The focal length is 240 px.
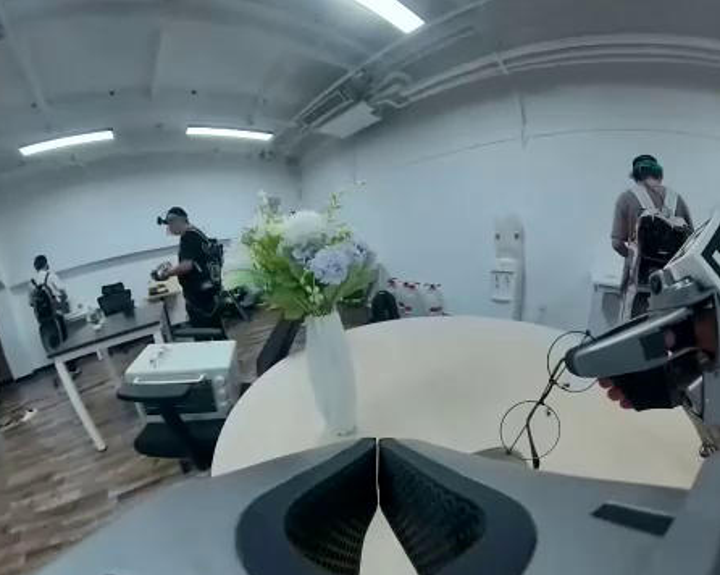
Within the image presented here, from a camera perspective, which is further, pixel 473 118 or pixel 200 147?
pixel 200 147

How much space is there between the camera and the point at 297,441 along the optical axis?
1.158ft

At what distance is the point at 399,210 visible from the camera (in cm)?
322.1

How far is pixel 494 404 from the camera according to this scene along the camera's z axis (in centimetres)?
38.7

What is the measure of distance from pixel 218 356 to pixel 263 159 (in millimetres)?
4457

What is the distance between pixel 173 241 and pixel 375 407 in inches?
170.10

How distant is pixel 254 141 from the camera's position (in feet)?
12.398

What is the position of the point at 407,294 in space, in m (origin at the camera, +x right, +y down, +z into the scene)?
(0.599, 0.086, 3.040)

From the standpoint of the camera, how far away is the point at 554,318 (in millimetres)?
2026

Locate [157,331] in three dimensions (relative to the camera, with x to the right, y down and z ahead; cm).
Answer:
(-130.5, 24.7, 130.1)

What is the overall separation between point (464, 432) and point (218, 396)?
35.62 inches

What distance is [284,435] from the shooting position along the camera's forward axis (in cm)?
36.9

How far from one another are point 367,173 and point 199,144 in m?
2.721

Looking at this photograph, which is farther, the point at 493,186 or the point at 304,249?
the point at 493,186

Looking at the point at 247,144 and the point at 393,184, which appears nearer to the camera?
the point at 393,184

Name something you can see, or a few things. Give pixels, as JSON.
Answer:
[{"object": "round-lensed glasses", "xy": [548, 401]}]

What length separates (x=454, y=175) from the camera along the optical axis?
259.6 cm

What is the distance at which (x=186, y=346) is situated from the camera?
931mm
